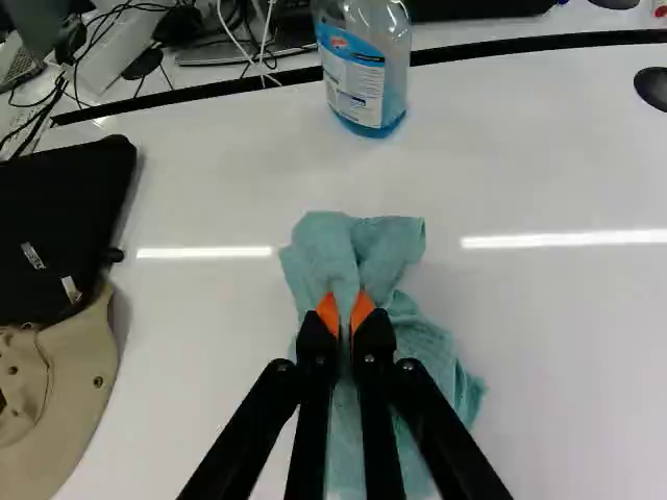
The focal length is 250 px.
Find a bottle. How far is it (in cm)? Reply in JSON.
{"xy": [362, 33], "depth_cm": 23.1}
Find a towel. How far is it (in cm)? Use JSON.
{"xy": [341, 254], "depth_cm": 15.7}
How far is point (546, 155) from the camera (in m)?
0.29
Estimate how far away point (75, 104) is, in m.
0.46
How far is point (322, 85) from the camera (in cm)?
38.7
